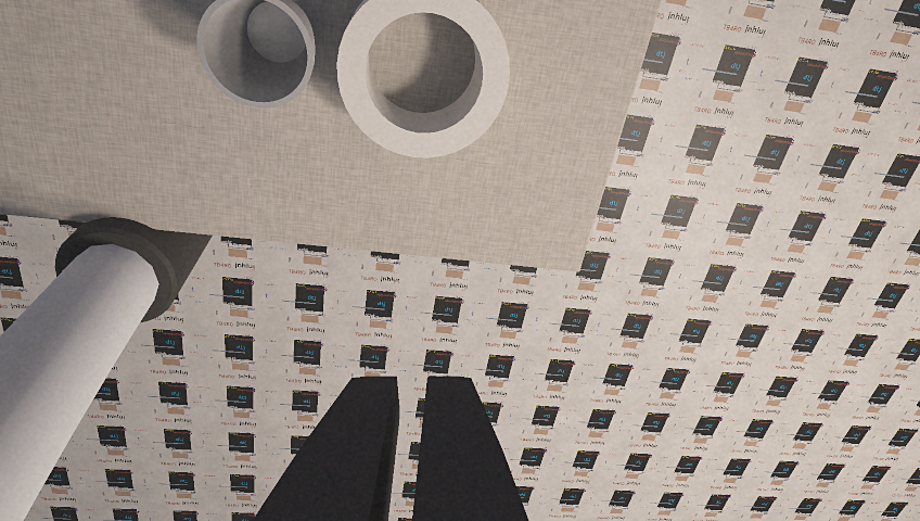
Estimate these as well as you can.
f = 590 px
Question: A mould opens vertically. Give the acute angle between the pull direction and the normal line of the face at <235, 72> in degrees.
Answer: 83

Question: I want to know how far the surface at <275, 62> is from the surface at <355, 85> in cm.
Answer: 7.2

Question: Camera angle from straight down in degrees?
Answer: 30

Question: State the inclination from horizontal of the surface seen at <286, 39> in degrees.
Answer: 0

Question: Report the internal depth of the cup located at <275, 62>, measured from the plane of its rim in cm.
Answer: 6.8

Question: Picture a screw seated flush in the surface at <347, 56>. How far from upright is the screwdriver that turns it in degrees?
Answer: 0

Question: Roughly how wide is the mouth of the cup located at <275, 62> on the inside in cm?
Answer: 5.8

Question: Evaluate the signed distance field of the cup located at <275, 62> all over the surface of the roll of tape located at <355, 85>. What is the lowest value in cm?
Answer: 1.4

